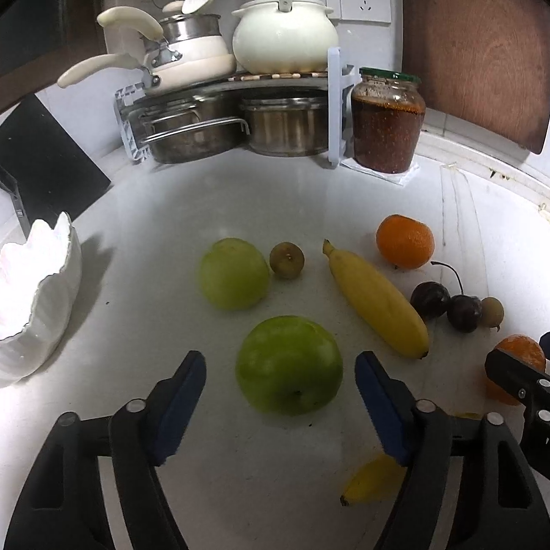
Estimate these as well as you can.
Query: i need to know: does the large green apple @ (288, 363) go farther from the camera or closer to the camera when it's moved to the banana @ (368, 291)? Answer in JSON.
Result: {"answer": "farther"}
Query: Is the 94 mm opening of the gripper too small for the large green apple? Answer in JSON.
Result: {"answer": false}
